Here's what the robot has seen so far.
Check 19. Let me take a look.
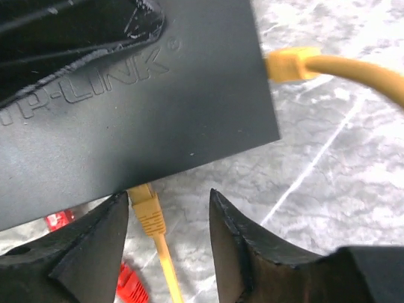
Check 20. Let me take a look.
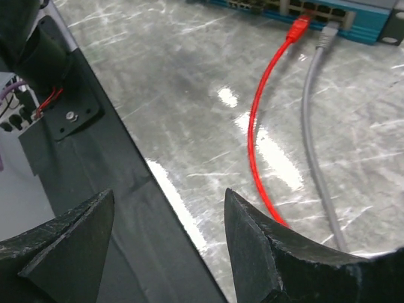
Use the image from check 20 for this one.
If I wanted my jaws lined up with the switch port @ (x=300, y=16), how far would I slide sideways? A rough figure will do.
13 cm to the right
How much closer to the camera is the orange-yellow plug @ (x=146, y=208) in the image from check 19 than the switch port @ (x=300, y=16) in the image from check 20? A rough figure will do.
14 cm
